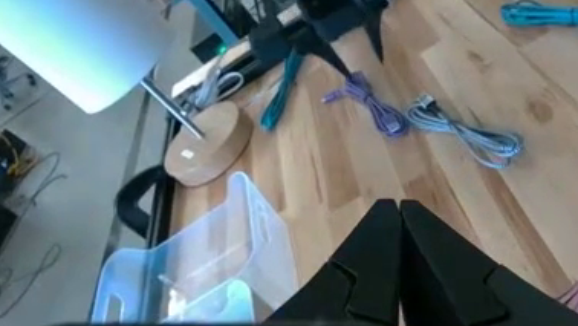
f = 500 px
### Depth to the spot at pixel <107, 149>, please.
Options: 3.7 m | 2.4 m | 1.6 m | 5.7 m
3.7 m

### Depth to the spot at pixel <8, 189>, please.
Options: 7.2 m | 2.6 m | 4.4 m
4.4 m

### Depth to the spot at pixel <86, 264>, please.
Options: 5.5 m | 2.8 m | 1.4 m | 0.7 m
2.8 m

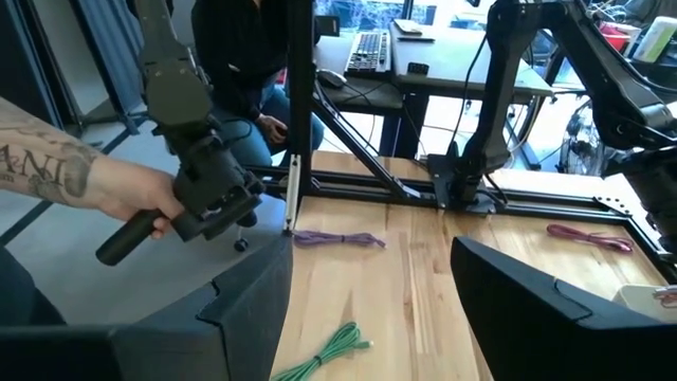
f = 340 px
### Depth to the spot at pixel <545, 140>, please.
Options: 5.4 m | 1.4 m | 2.7 m | 10.6 m
2.7 m

### Depth to the spot at pixel <323, 285>, please.
Options: 0.3 m | 1.2 m | 0.6 m | 0.1 m
0.6 m

### Depth to the spot at pixel <165, 157>, please.
Options: 1.1 m | 2.3 m
2.3 m

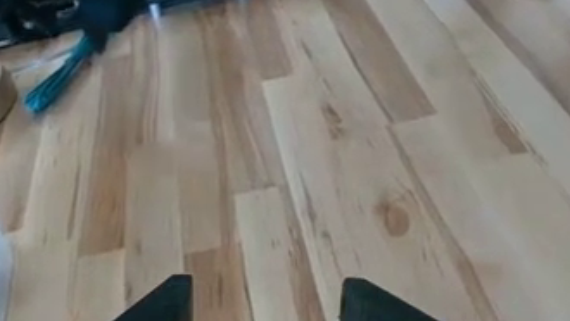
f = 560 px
### Depth to the spot at pixel <85, 69>, please.
Options: 1.2 m | 0.3 m | 0.2 m | 0.6 m
0.6 m

### Depth to the spot at pixel <332, 290>, please. Measure in metres. Round it.
0.4 m

### Depth to the spot at pixel <316, 276>, please. Measure in metres. Round it.
0.4 m

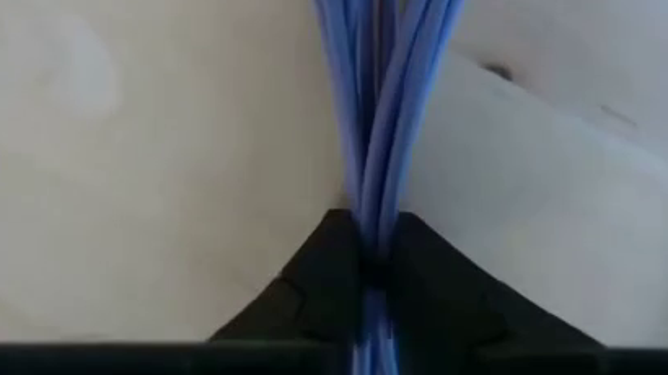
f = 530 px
### Depth to the spot at pixel <365, 245>, please. Measure in metres. Round it.
0.1 m

### Depth to the spot at pixel <160, 264>, please.
Options: 0.2 m | 0.1 m
0.1 m

### Depth to the spot at pixel <36, 119>, please. Measure in metres. Round it.
0.1 m

